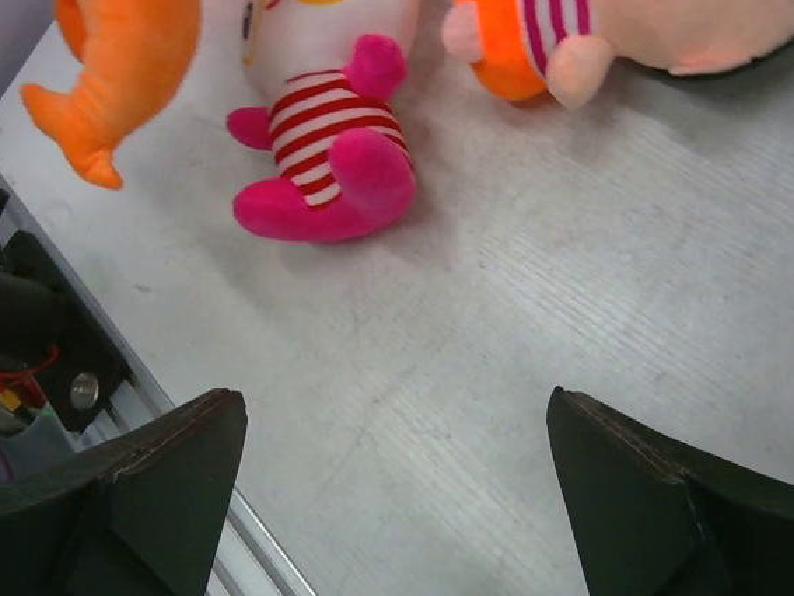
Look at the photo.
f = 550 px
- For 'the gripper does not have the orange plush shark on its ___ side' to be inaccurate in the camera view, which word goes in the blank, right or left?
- Left
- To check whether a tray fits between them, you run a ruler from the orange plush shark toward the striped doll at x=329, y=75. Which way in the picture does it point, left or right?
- Right
